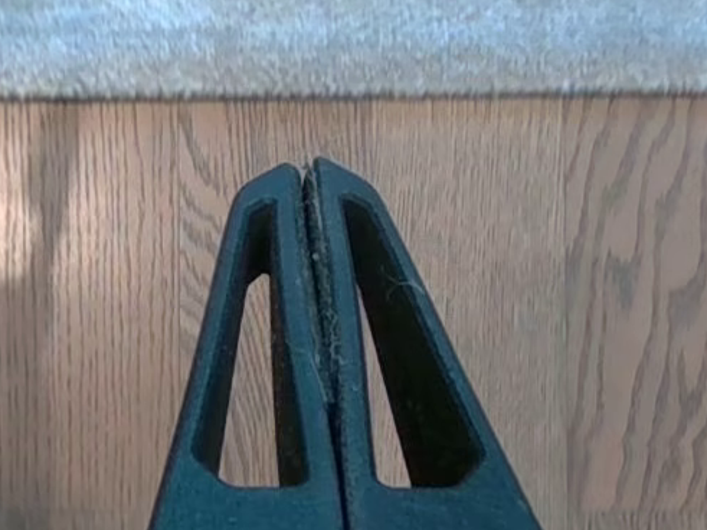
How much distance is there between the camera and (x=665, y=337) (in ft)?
2.055

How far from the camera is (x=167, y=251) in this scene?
0.593m

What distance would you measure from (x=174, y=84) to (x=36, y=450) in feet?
0.832

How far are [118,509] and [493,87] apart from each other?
0.363 m

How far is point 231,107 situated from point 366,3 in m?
0.109

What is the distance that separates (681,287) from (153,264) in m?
0.340

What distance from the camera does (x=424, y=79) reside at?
0.603m

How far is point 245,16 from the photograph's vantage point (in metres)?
0.589

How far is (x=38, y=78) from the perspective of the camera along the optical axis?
57.5 centimetres

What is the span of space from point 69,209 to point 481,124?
0.272 metres

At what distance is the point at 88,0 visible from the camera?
0.578 meters

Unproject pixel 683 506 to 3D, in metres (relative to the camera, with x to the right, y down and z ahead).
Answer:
(0.205, 0.152, 0.626)

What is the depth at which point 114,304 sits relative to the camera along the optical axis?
0.590m

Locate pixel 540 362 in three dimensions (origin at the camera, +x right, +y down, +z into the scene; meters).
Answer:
(0.116, 0.062, 0.617)

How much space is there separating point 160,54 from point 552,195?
0.268 meters

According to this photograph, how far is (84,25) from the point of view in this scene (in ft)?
1.895

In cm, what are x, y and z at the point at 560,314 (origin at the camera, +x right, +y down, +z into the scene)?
(12.9, 3.1, 61.8)

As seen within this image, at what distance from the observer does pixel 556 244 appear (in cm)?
61.8
